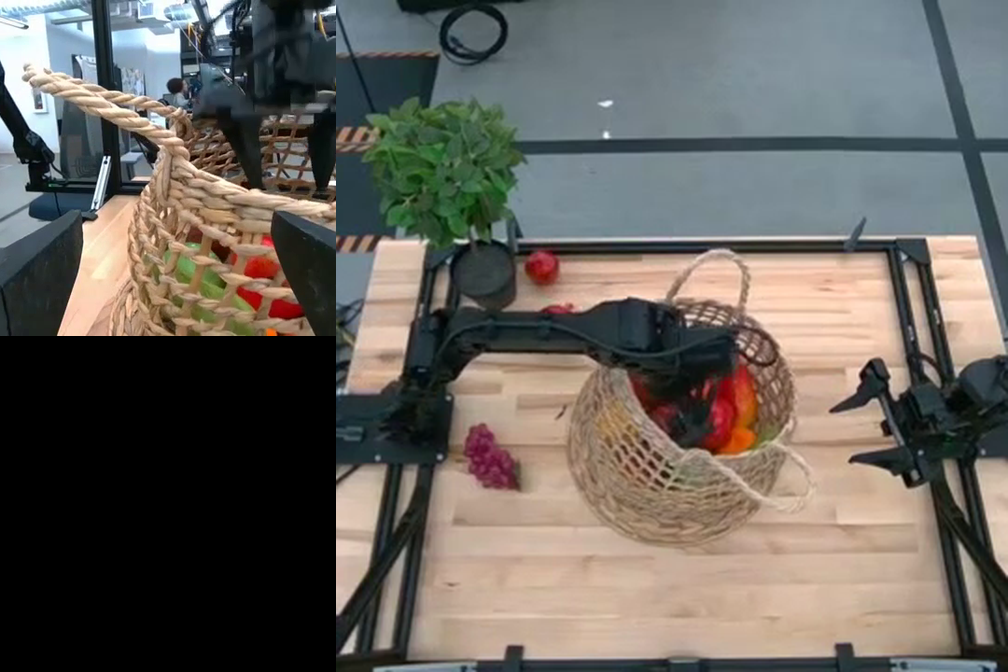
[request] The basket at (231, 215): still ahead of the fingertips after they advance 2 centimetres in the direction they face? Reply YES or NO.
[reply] YES
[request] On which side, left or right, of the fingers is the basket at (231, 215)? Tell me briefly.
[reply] For the basket at (231, 215), it's right.
